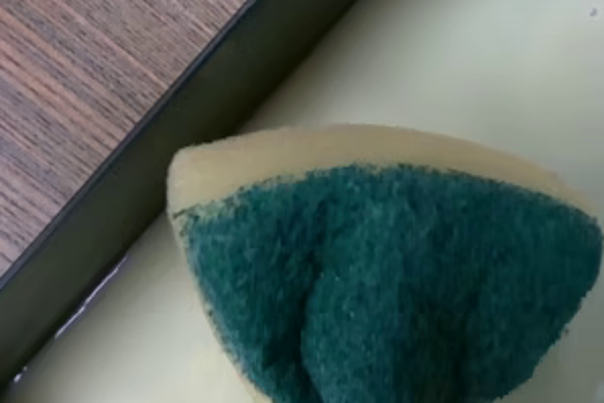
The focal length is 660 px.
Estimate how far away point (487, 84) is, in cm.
14.2
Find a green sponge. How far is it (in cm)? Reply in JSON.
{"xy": [393, 273], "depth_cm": 8.4}
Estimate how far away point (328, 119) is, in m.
0.143
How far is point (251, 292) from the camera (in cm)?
8.3
